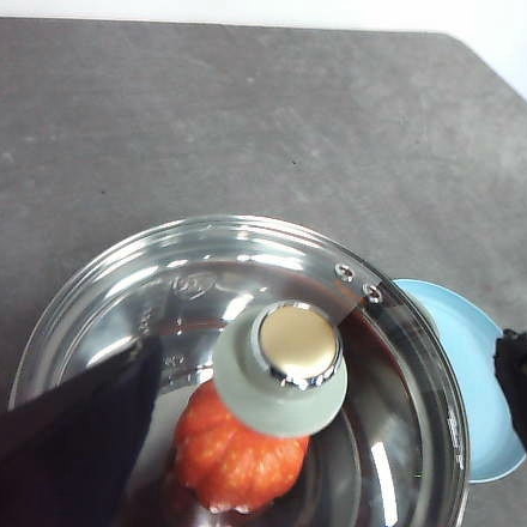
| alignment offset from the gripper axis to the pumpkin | 5 centimetres to the left, then 14 centimetres down |
